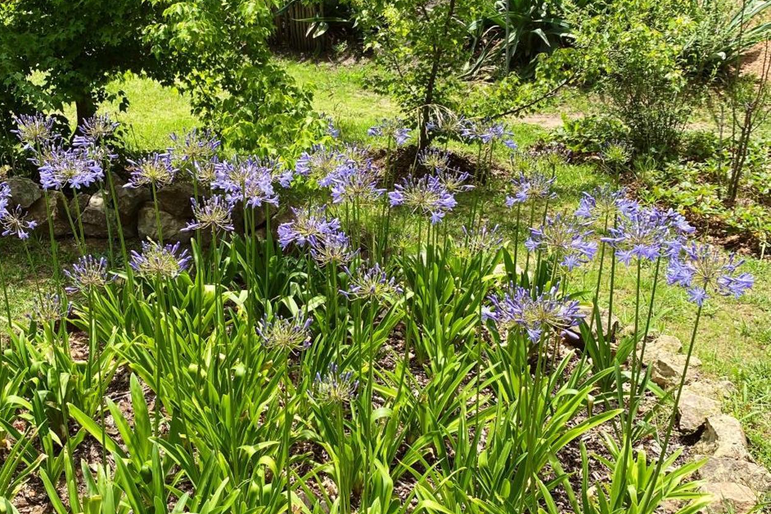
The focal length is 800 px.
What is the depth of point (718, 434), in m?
3.006
